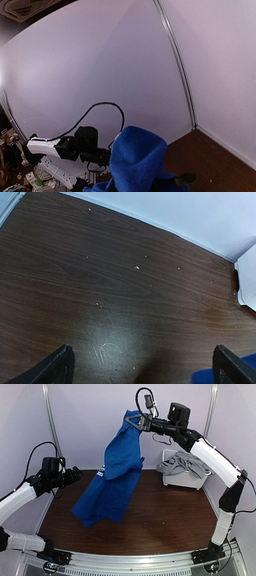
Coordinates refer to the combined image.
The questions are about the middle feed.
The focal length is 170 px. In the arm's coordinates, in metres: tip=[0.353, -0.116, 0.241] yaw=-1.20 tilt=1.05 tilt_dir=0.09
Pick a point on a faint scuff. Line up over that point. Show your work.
Faint scuff: pixel (105, 350)
Where the gripper would land: (86, 358)
Error right in the picture ≈ 0.036 m
Error up in the picture ≈ 0.019 m
Picture right, in the arm's axes = (cos(yaw), sin(yaw)) = (cos(-1.20), sin(-1.20)) = (0.362, -0.932)
Picture up, in the arm's axes = (-sin(yaw), cos(yaw)) = (0.932, 0.362)
Move = error right * picture right + error up * picture up = 0.036 * (0.362, -0.932) + 0.019 * (0.932, 0.362) = (0.031, -0.027) m
Target = tip + move = (0.353, -0.116) + (0.031, -0.027) = (0.384, -0.143) m
Distance to move = sqrt(0.031^2 + (-0.027)^2) = 0.041 m
Already lined up (within 0.02 m)? 0.041 >= 0.02, so no
